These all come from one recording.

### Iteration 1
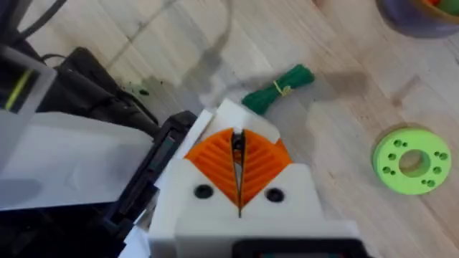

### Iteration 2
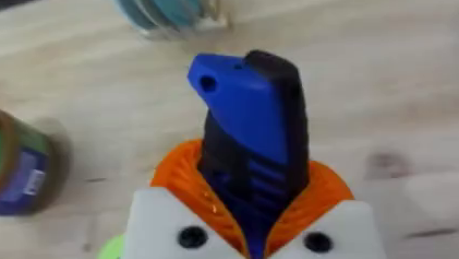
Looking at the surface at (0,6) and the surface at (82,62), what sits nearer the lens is the surface at (82,62).
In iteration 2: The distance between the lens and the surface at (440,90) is 430 millimetres.
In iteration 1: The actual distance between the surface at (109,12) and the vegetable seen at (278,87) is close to 267 millimetres.
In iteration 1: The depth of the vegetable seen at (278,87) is 346 millimetres.
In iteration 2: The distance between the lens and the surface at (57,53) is 628 millimetres.
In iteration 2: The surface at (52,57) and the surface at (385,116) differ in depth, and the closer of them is the surface at (385,116).
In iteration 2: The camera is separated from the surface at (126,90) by 565 millimetres.
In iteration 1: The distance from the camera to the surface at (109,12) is 381 millimetres.
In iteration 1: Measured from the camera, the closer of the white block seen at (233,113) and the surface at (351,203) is the white block seen at (233,113).
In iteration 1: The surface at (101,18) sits 384 millimetres from the camera.
